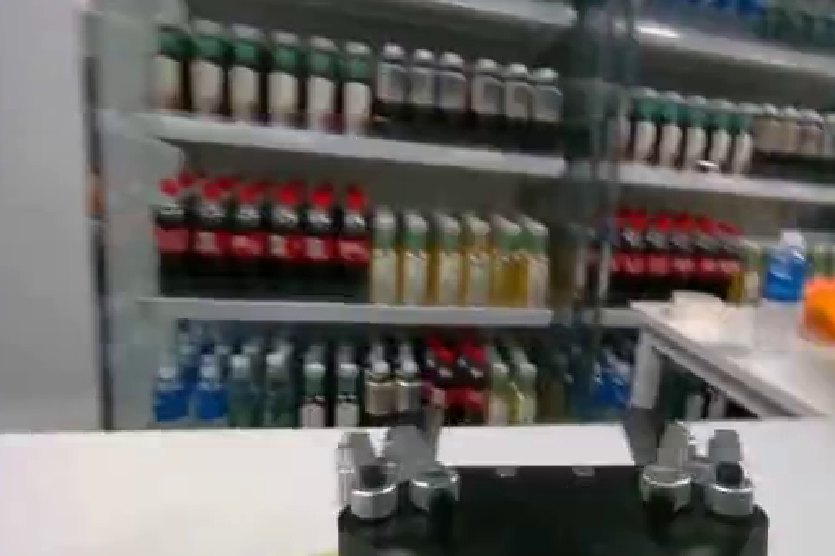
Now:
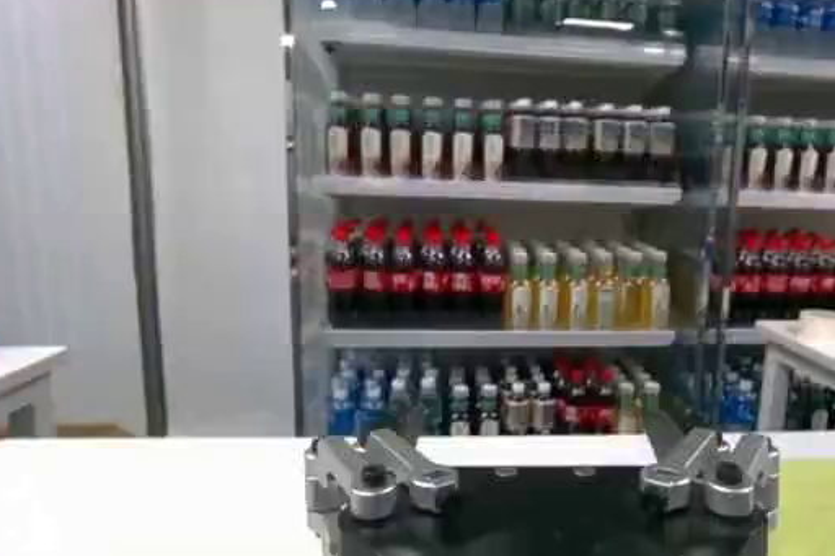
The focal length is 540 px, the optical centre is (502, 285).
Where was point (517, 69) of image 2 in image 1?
[387, 11]
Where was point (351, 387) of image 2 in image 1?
[188, 365]
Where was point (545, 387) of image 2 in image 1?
[412, 367]
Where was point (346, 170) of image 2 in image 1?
[176, 110]
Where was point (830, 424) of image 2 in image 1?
[704, 411]
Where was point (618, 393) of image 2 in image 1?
[490, 375]
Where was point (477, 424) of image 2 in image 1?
[333, 408]
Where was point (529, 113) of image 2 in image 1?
[398, 62]
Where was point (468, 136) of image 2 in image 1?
[328, 82]
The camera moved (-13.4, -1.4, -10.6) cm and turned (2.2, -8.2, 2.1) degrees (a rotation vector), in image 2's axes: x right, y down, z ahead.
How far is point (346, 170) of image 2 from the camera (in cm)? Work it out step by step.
In image 1: (176, 110)
Lens distortion: small
Corrected for the turn = (176, 110) rotated by (-2.2, 8.2, -2.1) degrees = (271, 154)
Disparity in x = 271 − 346 = -75 px
Pixels from centre = 271 − 502 = -231 px
Depth = (focal length × move right − pixels from centre × move ahead) ÷ disparity = (540 × (-13.4) − (-231) × (-10.6)) ÷ (-75) = (-7236 − 2448.6) ÷ (-75) = -9684.6 ÷ (-75) = 129.1 cm
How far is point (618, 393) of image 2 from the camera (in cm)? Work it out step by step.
In image 1: (490, 375)
Lens distortion: small
Corrected for the turn = (490, 375) rotated by (-2.2, 8.2, -2.1) degrees = (572, 396)
Disparity in x = 572 − 618 = -46 px
Pixels from centre = 572 − 502 = 70 px
Depth = (focal length × move right − pixels from centre × move ahead) ÷ disparity = (540 × (-13.4) − 70 × (-10.6)) ÷ (-46) = (-7236 − (-742)) ÷ (-46) = -6494 ÷ (-46) = 141.2 cm
